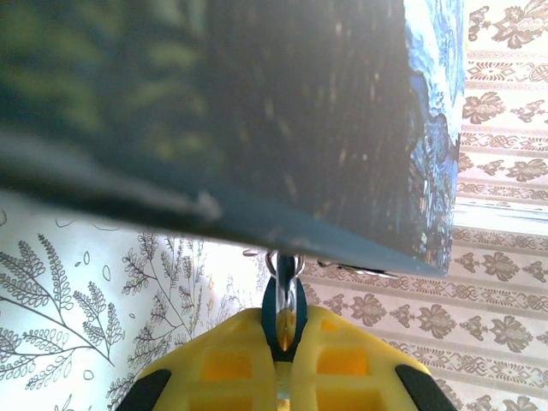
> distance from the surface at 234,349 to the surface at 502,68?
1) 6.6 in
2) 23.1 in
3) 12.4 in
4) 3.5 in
2
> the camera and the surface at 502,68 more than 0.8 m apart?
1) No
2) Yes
1
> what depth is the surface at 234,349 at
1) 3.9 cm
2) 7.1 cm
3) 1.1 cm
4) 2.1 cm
2
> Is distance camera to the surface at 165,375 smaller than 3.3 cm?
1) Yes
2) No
2
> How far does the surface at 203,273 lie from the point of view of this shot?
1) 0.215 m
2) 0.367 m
1
